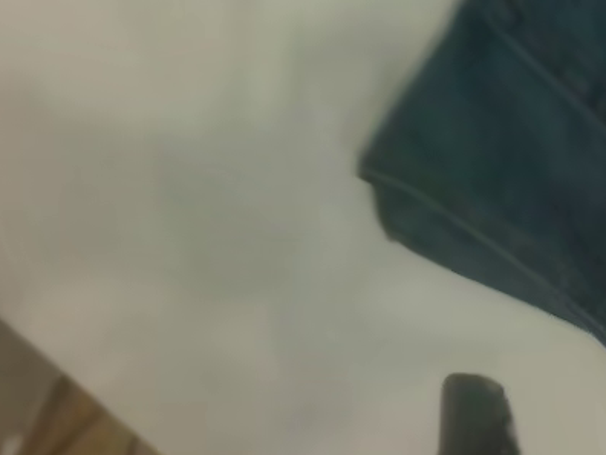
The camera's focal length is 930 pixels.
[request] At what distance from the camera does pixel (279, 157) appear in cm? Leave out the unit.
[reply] 44.5
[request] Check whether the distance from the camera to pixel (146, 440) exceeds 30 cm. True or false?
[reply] true
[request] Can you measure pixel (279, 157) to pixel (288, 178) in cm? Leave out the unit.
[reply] 1.1
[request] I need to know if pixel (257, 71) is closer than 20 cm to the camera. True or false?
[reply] false
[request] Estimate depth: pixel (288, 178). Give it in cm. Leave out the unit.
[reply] 44.4
